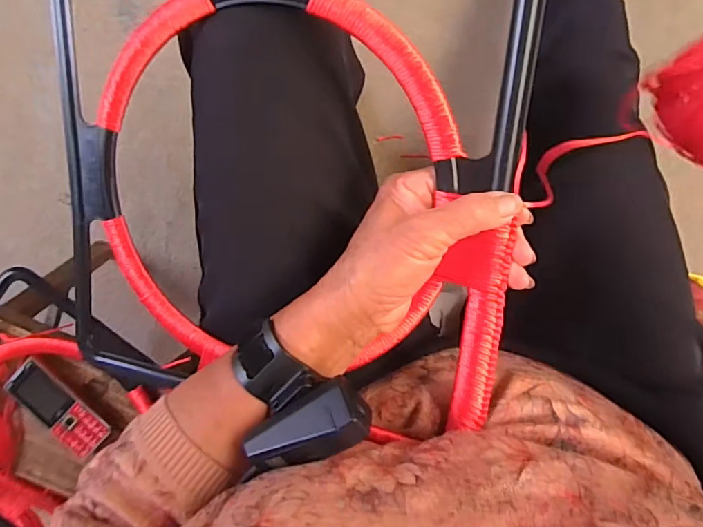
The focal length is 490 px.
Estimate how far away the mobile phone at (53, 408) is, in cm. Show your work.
Opposite edges: (16, 370), (102, 448)
True size across the line of sight: about 13.8 cm
Size in the image = sqrt((102 - 16)^2 + (448 - 370)^2) = 116 px
Depth = focal length * true size / size in the image = 490 * 13.8 / 116 = 58.3 cm
